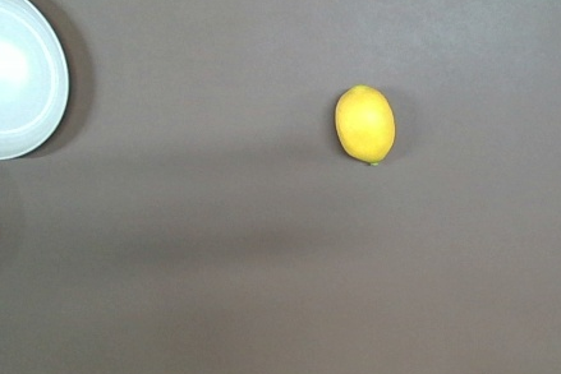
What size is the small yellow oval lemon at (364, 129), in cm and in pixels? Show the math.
Physical size ≈ 8.2 cm
Edge pixels: (364, 84), (364, 162)
Apparent size = 162 - 84 = 78 px
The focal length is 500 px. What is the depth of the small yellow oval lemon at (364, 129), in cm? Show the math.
Depth = focal length × physical size / apparent size = 500 × 8.2 / 78 = 52.6 cm
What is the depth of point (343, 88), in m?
0.562
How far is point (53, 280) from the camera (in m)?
0.624
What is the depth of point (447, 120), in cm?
57.1
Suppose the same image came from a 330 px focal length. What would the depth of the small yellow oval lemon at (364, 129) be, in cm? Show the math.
Depth = focal length × physical size / apparent size = 330 × 8.2 / 78 = 34.7 cm
